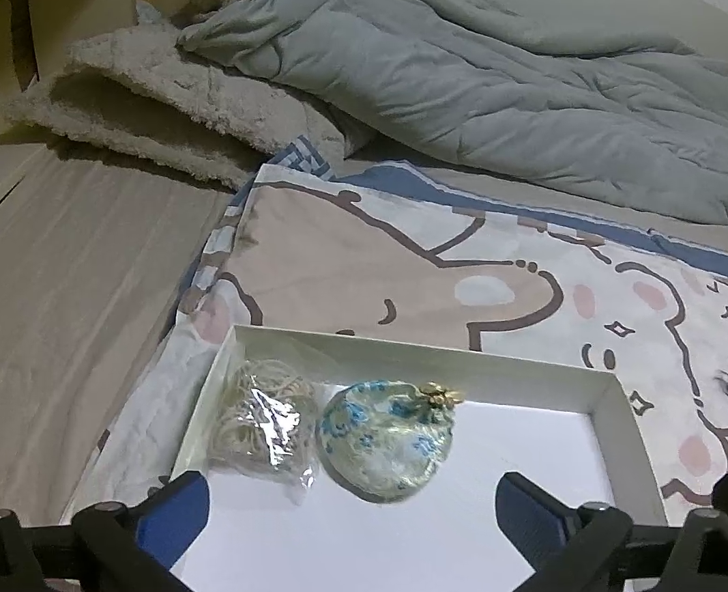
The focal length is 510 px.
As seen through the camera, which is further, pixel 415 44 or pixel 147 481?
pixel 415 44

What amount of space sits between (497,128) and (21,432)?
2.290 feet

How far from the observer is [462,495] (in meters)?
0.33

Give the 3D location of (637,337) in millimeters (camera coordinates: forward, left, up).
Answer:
(480, -287, -36)

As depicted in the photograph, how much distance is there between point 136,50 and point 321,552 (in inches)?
24.45

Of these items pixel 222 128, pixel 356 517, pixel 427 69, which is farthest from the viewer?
pixel 427 69

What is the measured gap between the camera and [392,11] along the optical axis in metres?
0.77

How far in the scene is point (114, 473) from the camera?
286mm

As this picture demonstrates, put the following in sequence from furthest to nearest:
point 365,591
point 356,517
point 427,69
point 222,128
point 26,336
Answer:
1. point 427,69
2. point 222,128
3. point 26,336
4. point 356,517
5. point 365,591

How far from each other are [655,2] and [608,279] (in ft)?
3.06

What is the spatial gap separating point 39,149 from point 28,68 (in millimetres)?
411

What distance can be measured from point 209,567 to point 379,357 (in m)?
0.19

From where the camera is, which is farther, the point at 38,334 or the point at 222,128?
the point at 222,128

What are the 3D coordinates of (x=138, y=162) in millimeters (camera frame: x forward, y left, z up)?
(643, 309, 193)

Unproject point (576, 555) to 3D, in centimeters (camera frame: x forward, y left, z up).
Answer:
(7.4, -3.7, -4.4)

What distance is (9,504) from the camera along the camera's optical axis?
0.900 feet

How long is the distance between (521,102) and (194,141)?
0.49 meters

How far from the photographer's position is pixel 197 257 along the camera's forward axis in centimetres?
50.6

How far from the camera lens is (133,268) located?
0.49 meters

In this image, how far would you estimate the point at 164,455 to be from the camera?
0.30 meters

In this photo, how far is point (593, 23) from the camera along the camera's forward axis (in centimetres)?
95.1

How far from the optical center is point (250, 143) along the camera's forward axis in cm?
61.3

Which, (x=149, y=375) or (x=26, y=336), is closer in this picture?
(x=149, y=375)
